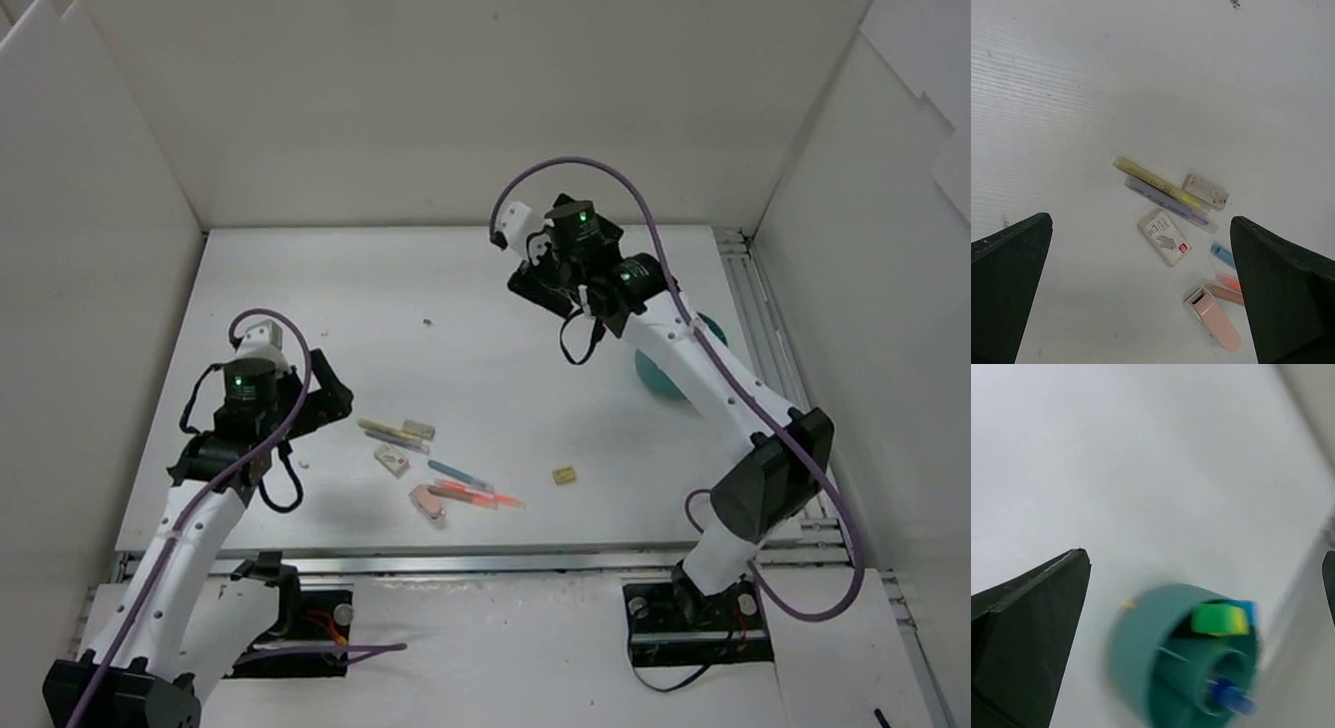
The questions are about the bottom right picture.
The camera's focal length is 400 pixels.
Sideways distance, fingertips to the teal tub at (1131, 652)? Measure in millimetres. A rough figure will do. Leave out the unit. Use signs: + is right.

-70

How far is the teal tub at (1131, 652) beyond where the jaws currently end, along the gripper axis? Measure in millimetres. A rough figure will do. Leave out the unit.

60

